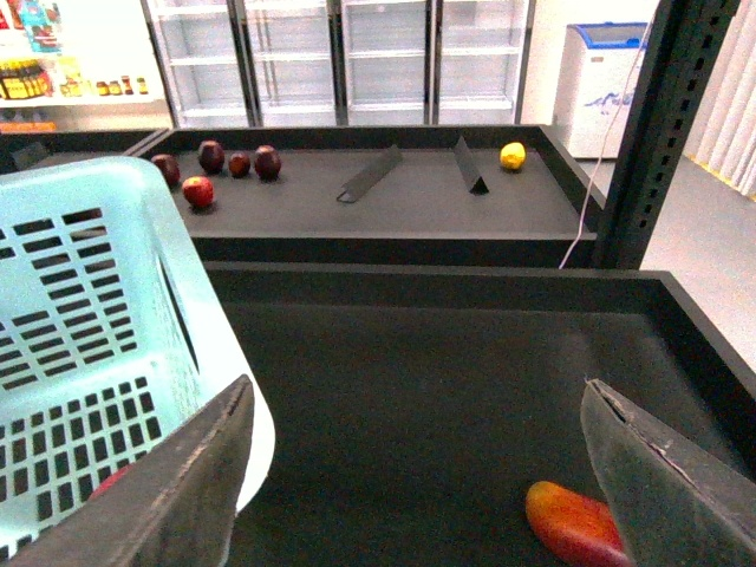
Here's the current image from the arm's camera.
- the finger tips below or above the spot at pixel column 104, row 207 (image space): below
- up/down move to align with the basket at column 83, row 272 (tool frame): 10.3 centimeters down
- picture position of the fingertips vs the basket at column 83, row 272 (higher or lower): lower
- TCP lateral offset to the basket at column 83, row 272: 24.2 centimeters left
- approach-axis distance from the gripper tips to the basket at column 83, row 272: 24.9 centimeters
